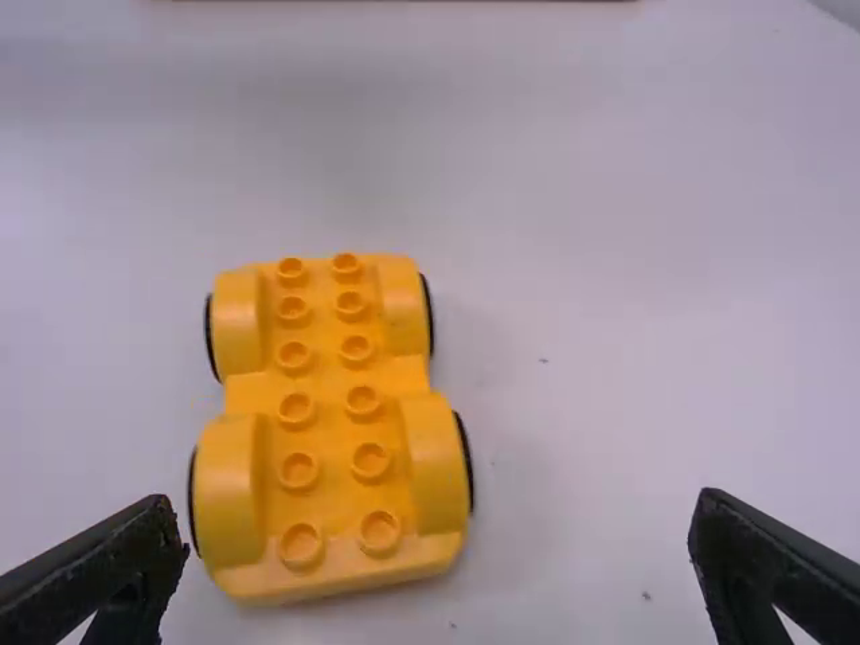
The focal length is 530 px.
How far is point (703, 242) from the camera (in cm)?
21.3
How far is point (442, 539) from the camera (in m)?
0.111
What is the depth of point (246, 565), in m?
0.106
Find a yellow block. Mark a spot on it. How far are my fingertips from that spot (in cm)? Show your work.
Where the fingertips would meet: at (435, 521), depth ≈ 9.5 cm
Yellow block: at (329, 484), depth ≈ 11.7 cm
Ahead = object depth - fingertip depth = 11.7 - 9.5 = 2.2 cm
Right of the fingertips ≈ -2.3 cm
Down from the fingertips ≈ 0.0 cm
Total distance = √(ahead² + right² + down²) = √(2.2² + (-2.3)² + 0.0²) = 3.2 cm
